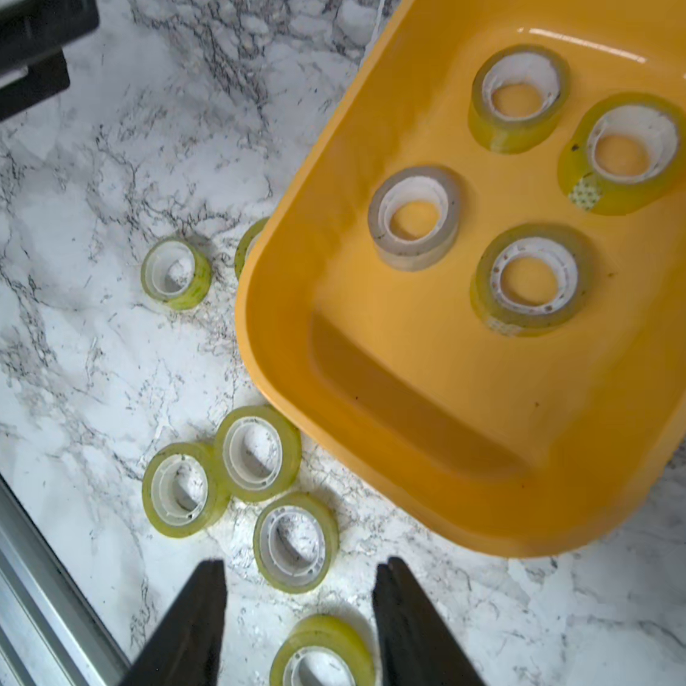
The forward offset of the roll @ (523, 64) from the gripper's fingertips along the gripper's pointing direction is 187 millimeters.
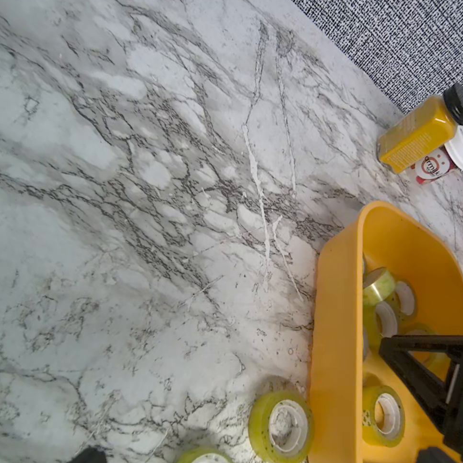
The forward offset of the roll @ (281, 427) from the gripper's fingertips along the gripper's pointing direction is 106 millimeters.
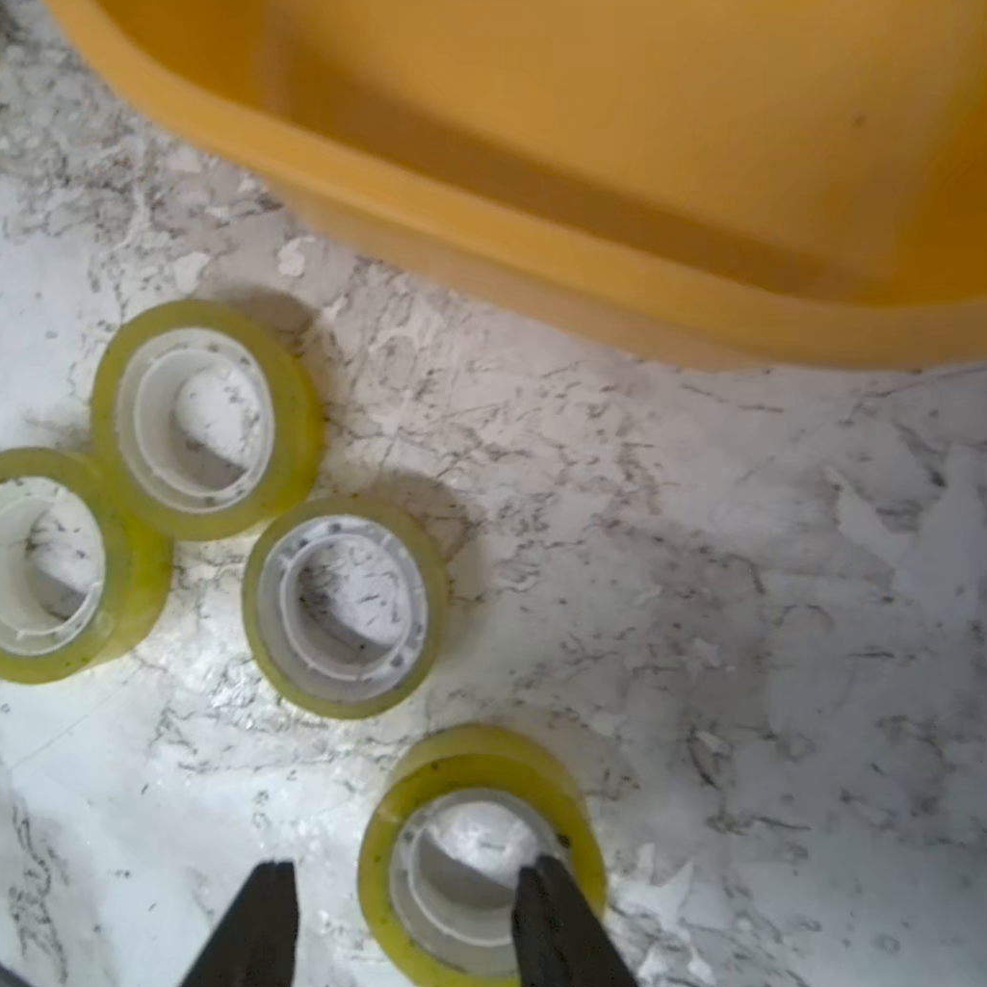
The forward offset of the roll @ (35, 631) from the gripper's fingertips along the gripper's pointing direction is 60 millimeters.
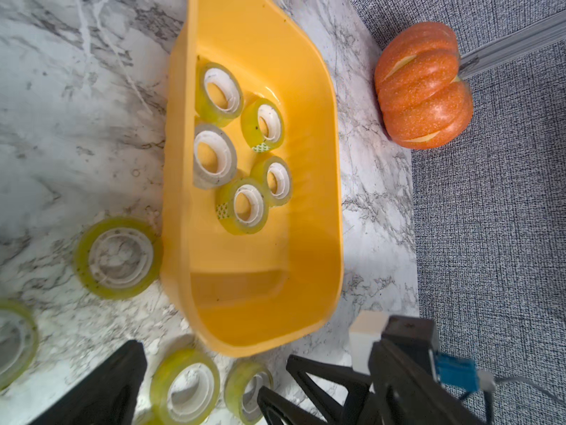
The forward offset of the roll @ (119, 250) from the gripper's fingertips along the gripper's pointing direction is 63 millimeters.
